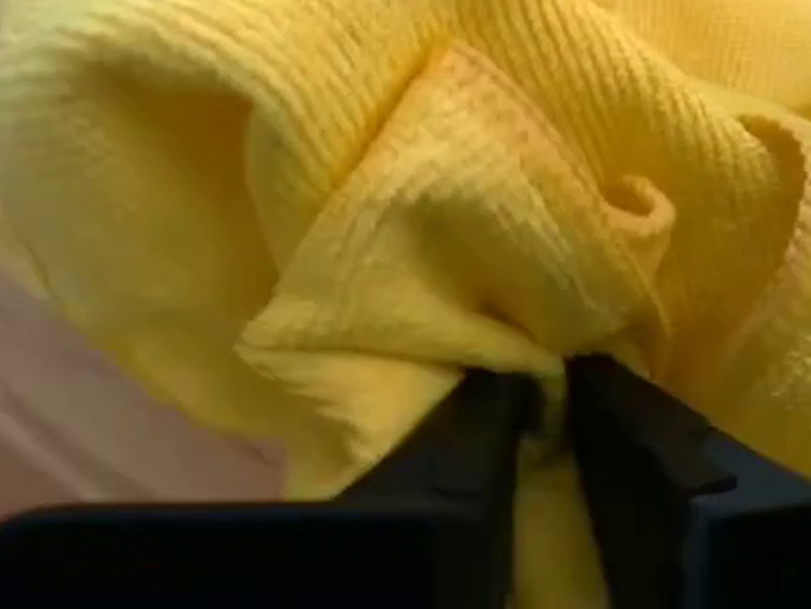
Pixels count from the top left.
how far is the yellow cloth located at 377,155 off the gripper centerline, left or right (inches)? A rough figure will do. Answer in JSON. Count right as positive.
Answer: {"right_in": -1}
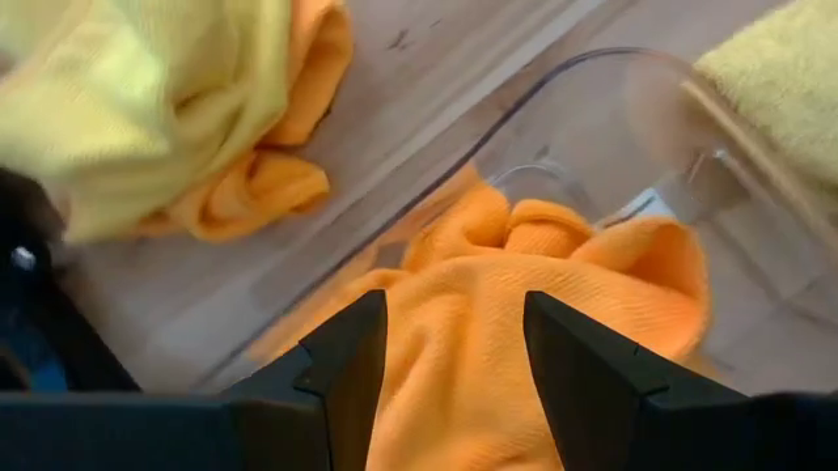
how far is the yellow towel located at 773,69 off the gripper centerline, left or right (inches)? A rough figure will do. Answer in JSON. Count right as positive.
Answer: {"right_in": 5}
